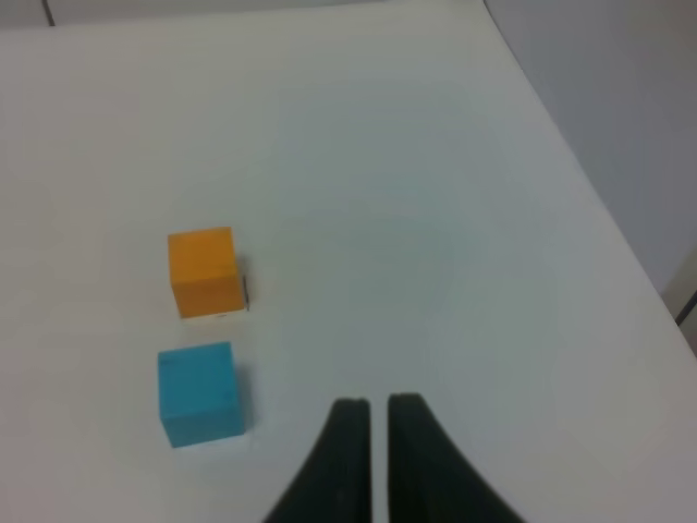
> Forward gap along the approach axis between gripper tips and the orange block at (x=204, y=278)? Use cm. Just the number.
27.8
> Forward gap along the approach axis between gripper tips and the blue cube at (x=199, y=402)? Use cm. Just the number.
20.4
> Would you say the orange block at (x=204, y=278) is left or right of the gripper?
left
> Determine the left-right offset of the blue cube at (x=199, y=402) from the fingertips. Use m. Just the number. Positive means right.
-0.077
